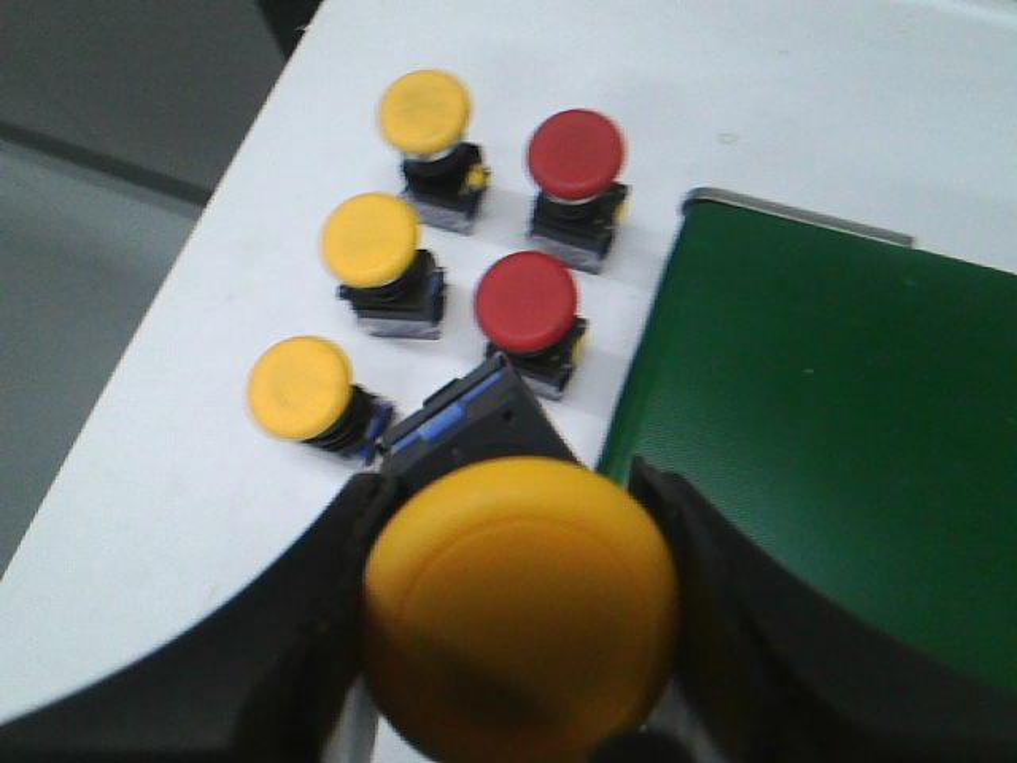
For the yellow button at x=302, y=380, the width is 4 cm.
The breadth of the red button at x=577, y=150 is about 4 cm.
